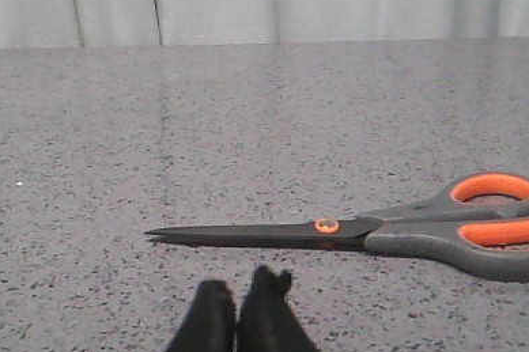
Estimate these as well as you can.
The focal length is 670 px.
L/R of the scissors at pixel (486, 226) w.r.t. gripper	Right.
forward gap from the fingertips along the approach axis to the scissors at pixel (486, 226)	6.4 inches.
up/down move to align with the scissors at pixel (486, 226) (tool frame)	Down 2.7 inches.
